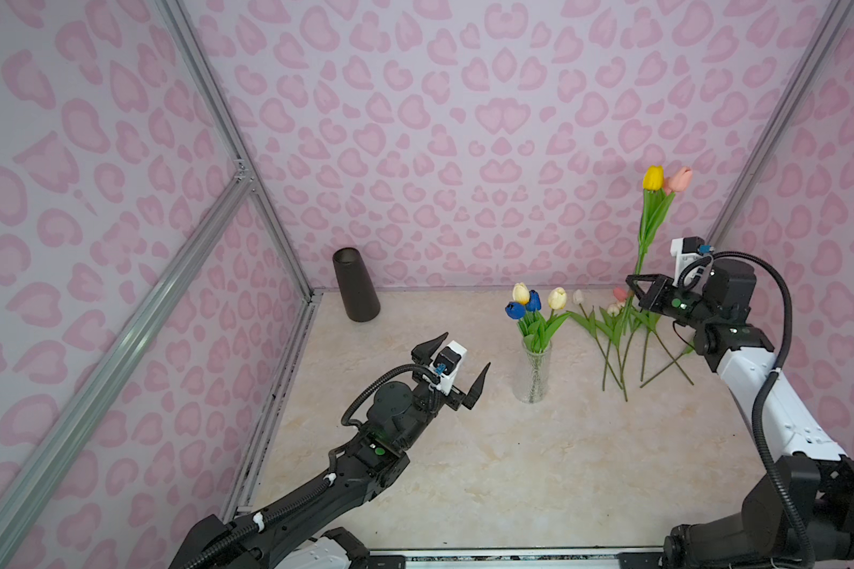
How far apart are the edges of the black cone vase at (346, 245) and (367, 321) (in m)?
0.222
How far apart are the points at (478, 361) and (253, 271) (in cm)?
60.9
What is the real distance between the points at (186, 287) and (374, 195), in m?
0.475
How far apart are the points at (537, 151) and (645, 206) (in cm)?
31.4
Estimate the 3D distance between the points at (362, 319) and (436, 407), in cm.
56.3
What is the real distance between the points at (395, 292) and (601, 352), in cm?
62.7
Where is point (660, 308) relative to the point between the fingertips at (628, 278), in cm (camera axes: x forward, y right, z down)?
-7.9, 2.8, 6.4
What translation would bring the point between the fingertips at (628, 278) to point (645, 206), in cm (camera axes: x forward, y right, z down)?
-4.3, 1.7, -13.2
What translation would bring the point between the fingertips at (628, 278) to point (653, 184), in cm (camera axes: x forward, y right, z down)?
-6.2, 2.3, -16.7
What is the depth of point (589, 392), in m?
1.006
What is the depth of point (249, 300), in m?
0.985
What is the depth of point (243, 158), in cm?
90.5
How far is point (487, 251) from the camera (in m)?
1.163
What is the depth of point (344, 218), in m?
1.067
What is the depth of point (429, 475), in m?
0.876
